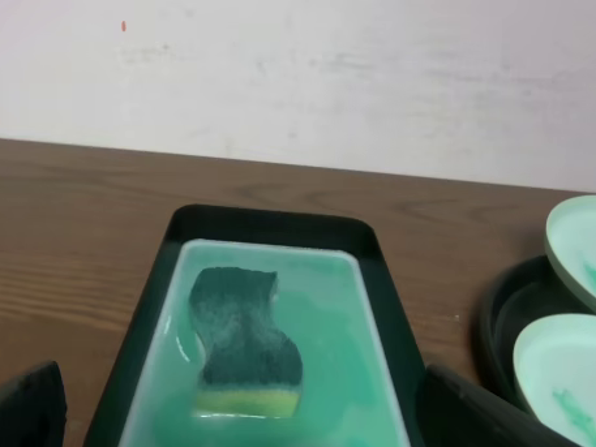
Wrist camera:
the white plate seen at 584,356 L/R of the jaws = right
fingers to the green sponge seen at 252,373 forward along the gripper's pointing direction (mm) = 147
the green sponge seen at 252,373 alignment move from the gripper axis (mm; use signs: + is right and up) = 7, -139
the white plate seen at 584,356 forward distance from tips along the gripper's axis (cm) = 17.5
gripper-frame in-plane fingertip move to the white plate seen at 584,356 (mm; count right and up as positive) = 260, -150
